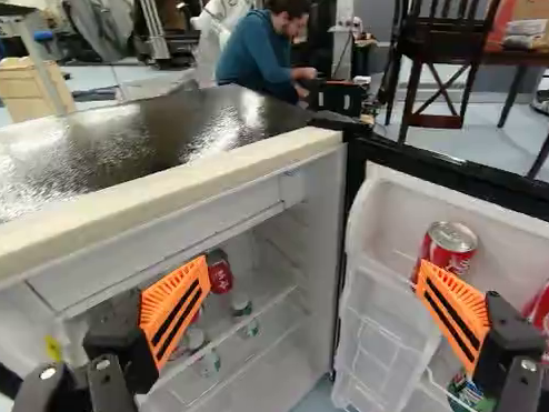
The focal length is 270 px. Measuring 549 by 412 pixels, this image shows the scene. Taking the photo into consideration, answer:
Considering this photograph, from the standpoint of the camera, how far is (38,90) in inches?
107.99

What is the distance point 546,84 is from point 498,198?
4.246 meters

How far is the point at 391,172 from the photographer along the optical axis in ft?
1.055

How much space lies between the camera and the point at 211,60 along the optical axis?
297.5 cm

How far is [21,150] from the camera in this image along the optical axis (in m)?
0.377

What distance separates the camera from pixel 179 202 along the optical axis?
0.279 meters

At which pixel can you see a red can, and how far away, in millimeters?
(219, 271), 612 millimeters

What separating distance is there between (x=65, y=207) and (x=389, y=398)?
2.008 ft

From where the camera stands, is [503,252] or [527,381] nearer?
[527,381]

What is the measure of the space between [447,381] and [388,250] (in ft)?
0.754

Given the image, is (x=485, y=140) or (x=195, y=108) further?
(x=485, y=140)

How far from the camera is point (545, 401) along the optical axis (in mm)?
83

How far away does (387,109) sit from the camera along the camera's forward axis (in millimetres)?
2381

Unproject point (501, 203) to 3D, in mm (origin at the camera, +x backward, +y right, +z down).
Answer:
(-239, 234, -2)

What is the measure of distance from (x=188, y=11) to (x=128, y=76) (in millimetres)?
1436

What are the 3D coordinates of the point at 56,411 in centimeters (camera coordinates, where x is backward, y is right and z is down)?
(-10.5, -7.8, 7.4)

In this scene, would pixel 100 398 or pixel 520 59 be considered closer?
pixel 100 398

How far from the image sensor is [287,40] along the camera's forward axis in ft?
5.259
